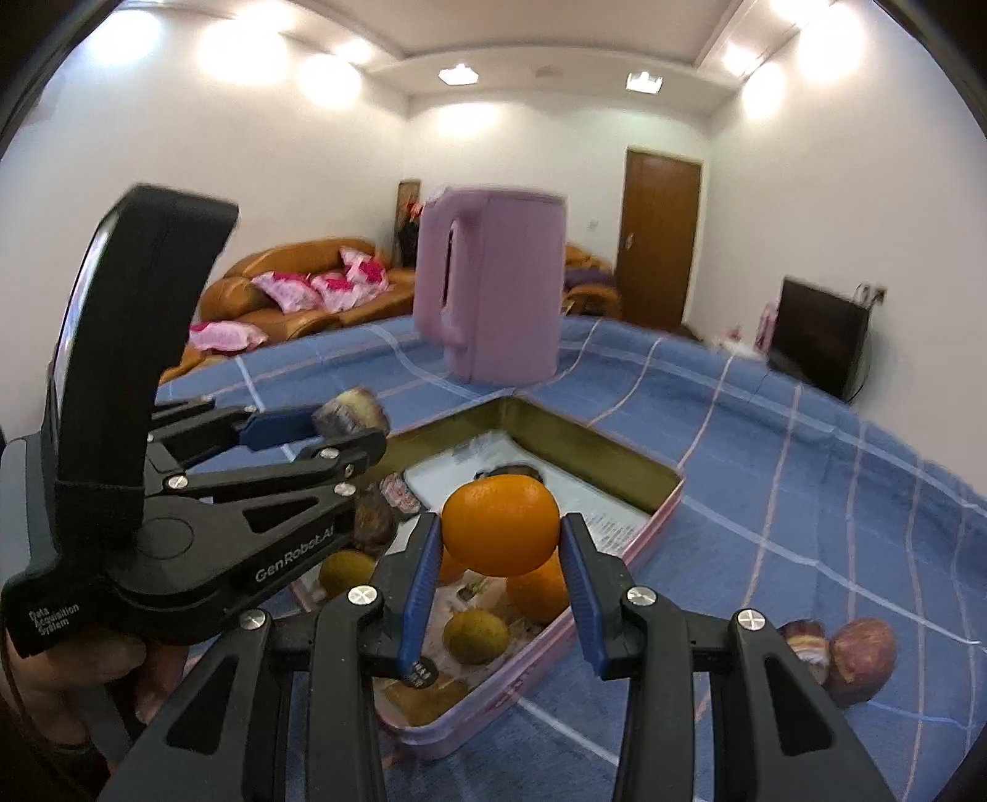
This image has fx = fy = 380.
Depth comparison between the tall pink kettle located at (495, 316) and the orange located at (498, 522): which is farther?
the tall pink kettle
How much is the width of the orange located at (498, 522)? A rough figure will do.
~36 mm
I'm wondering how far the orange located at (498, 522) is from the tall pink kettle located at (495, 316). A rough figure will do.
~306 mm
